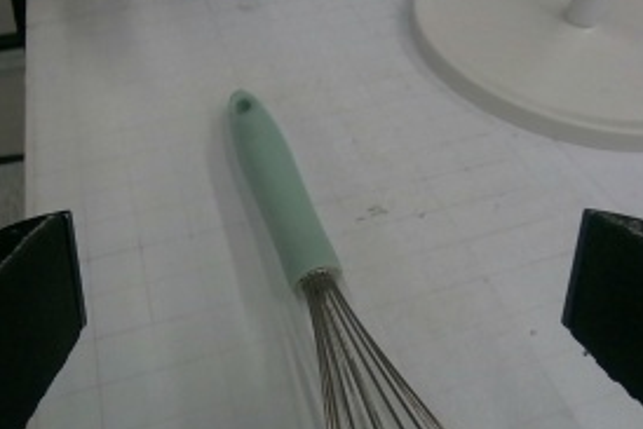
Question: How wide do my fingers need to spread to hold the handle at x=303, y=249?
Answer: 2.1cm

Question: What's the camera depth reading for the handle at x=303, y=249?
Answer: 20.0cm

